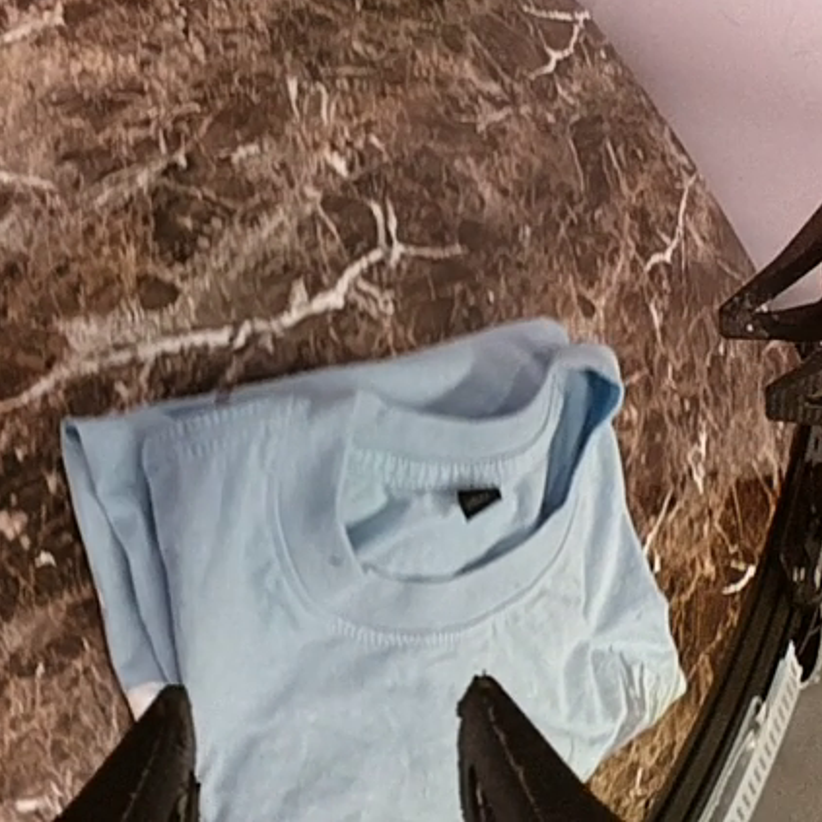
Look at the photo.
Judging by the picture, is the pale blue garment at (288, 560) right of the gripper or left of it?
left
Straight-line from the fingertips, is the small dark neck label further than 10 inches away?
no
